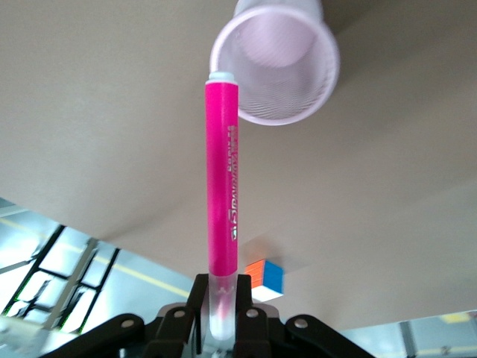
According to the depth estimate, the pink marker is 0.12 m from the camera.
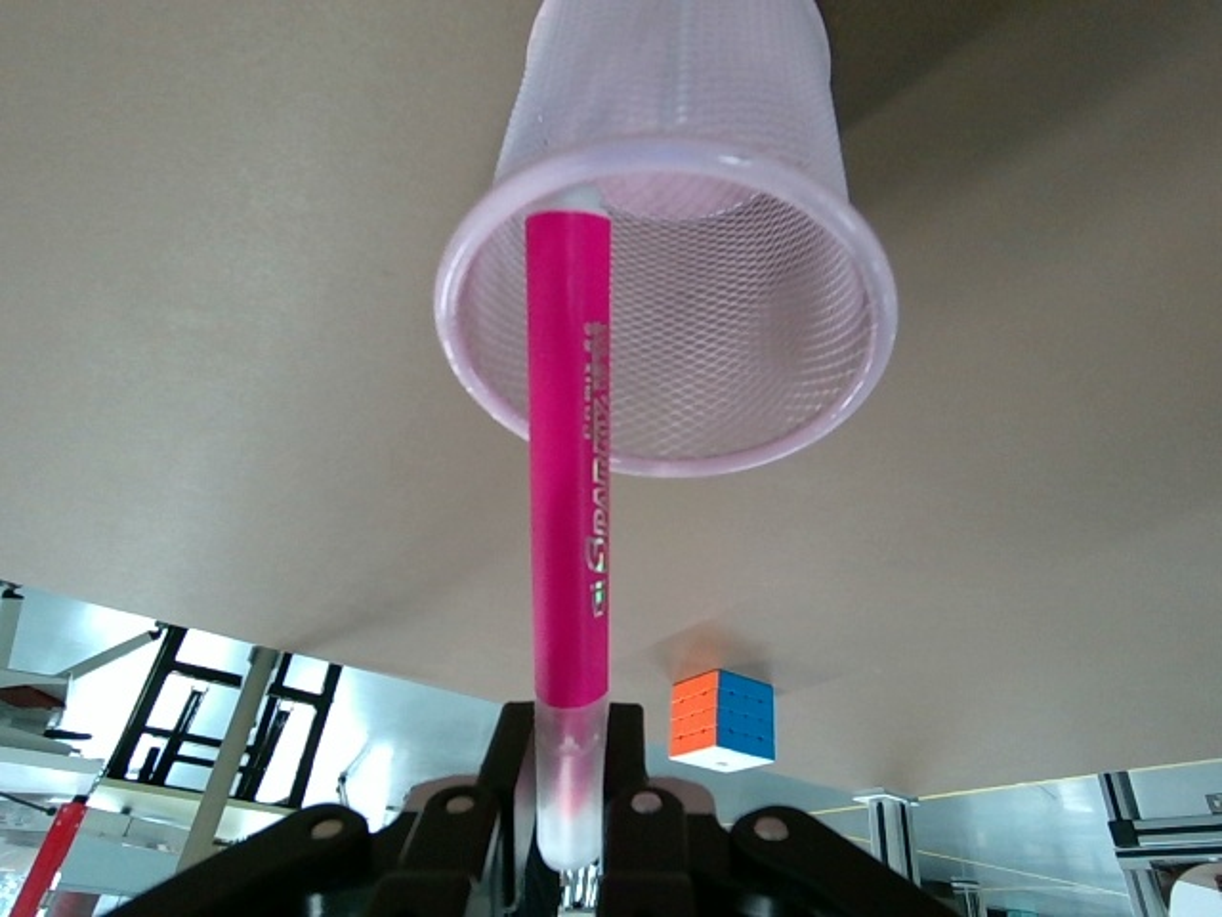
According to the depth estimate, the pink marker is 0.12 m from the camera.
